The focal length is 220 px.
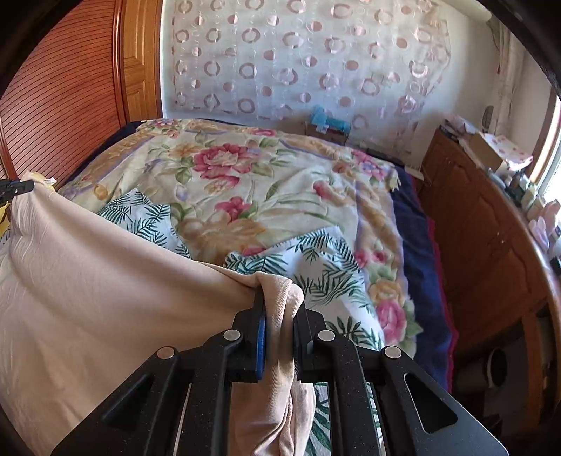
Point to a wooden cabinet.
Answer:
[490, 228]

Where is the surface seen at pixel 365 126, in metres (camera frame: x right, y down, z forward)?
(0.652, -0.850, 1.393)

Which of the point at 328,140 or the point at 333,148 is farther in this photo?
the point at 328,140

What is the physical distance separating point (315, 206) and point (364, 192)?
0.246m

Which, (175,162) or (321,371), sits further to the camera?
(175,162)

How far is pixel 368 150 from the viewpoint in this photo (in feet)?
4.801

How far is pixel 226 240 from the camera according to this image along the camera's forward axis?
0.559 m

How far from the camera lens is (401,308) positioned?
494mm

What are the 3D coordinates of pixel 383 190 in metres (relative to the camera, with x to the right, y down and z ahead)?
(0.438, -0.204, 0.830)

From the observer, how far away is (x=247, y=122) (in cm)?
158.4

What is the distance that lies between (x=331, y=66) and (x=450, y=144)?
3.285 ft

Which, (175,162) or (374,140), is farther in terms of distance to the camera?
(374,140)

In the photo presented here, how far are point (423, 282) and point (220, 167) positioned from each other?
2.694ft

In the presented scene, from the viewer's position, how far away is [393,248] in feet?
2.065

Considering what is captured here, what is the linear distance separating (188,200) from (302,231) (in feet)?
1.214

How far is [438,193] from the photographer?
1222mm

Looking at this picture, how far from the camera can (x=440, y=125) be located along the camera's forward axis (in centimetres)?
117.7

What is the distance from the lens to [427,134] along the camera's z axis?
1.275 metres
